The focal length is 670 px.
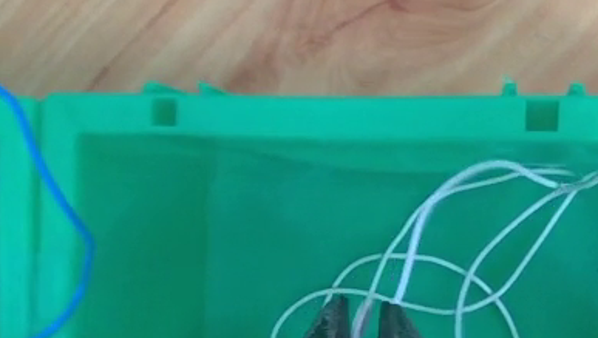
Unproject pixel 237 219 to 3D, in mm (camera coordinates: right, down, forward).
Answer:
(-22, 19, 244)

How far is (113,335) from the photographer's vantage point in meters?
0.19

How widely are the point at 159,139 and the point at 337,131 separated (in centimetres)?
5.2

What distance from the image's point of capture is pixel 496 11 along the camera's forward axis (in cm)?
22.0

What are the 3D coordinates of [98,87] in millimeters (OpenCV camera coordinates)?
(-75, -30, 266)

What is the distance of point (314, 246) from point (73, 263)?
3.36 inches

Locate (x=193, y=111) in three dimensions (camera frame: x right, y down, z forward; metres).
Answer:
(-0.025, -0.013, 0.167)

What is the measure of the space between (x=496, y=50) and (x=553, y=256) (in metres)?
0.07

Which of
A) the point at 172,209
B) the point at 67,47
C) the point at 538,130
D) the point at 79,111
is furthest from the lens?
the point at 67,47

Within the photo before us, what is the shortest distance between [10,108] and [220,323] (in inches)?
4.14

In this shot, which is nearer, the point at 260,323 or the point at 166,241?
the point at 166,241

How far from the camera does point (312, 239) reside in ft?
0.77

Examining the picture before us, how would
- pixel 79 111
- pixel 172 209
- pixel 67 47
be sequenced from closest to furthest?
pixel 79 111, pixel 172 209, pixel 67 47

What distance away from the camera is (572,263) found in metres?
0.21

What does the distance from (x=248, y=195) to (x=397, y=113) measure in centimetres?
10.2

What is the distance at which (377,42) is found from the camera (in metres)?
0.23

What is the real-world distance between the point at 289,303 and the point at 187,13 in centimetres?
11.2

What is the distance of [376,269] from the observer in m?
0.23

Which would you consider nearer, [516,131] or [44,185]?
[516,131]

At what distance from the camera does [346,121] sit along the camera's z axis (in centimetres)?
15.5

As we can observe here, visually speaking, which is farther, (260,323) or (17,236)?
(260,323)

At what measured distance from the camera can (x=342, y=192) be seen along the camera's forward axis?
0.757ft

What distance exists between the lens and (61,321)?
0.17 metres
